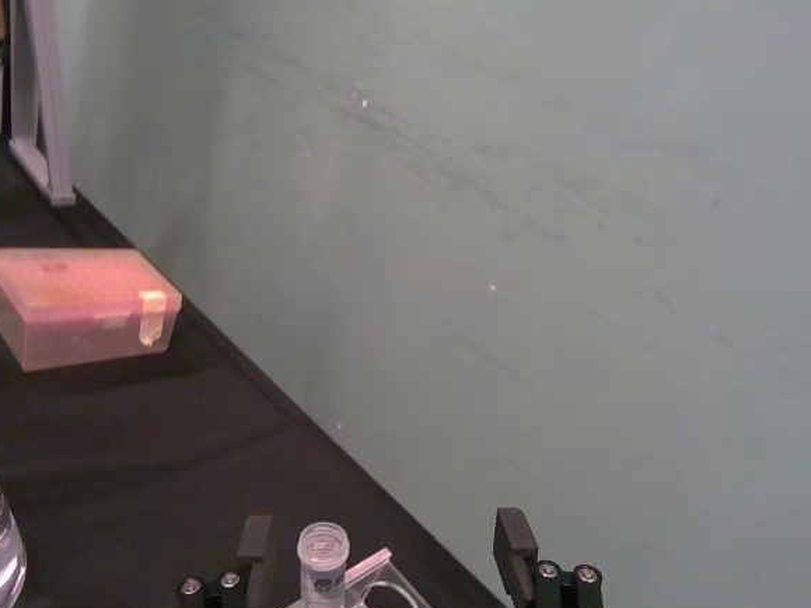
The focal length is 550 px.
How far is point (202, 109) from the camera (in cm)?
106.2
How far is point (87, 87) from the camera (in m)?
1.34
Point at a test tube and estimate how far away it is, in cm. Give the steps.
Position in the image: (324, 547)
Endpoints: (301, 589), (343, 589)
Apparent size = 343 - 301 = 42 px
Actual size ≈ 1.5 cm
Depth = focal length * actual size / apparent size = 550 * 1.5 / 42 = 19.6 cm
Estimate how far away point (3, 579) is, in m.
0.24
